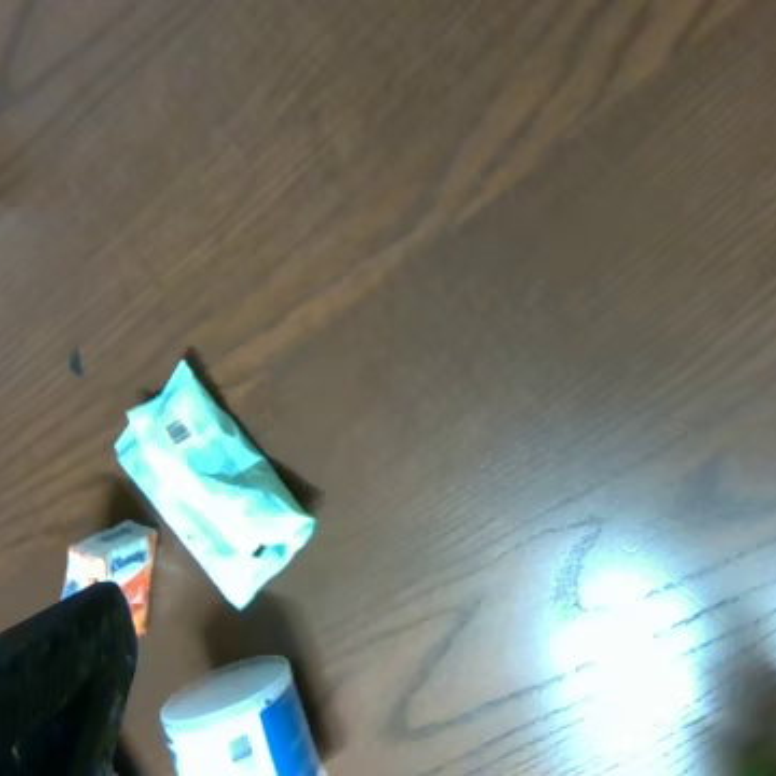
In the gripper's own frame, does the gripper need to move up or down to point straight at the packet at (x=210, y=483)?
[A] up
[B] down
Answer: B
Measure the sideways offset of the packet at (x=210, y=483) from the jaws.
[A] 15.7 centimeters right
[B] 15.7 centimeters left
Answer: B
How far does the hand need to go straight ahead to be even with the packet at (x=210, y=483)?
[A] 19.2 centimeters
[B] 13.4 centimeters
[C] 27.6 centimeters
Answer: C
